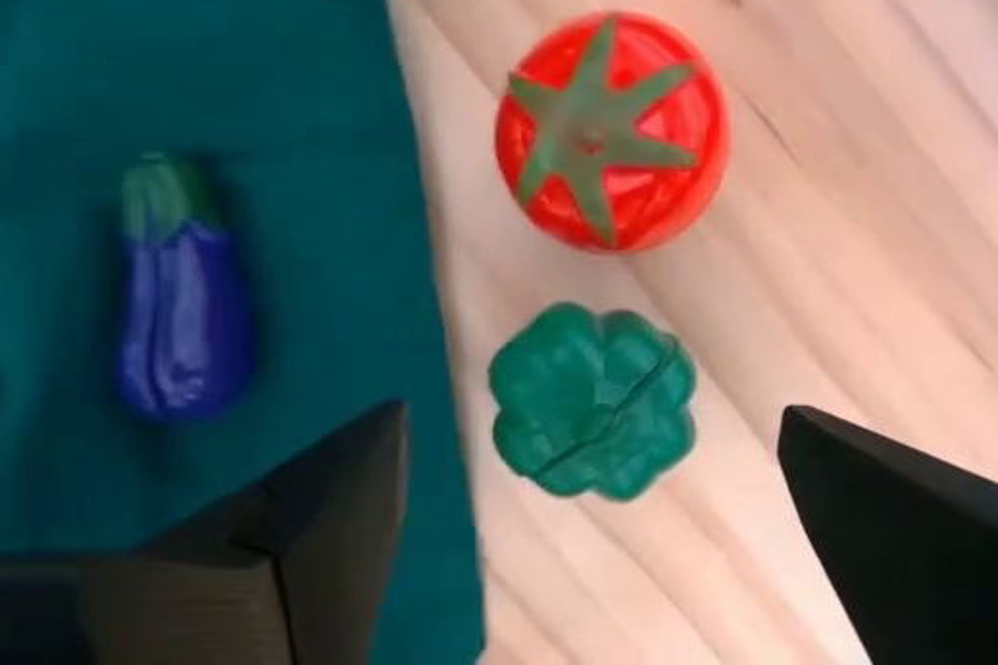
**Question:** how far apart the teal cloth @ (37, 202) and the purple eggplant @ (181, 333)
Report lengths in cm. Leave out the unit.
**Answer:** 5.8

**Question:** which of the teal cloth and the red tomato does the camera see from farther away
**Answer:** teal cloth

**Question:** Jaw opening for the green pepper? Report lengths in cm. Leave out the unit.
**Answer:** 4.4

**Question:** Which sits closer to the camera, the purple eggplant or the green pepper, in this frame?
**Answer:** green pepper

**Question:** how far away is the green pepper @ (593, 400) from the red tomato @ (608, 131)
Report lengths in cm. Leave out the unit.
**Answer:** 5.8

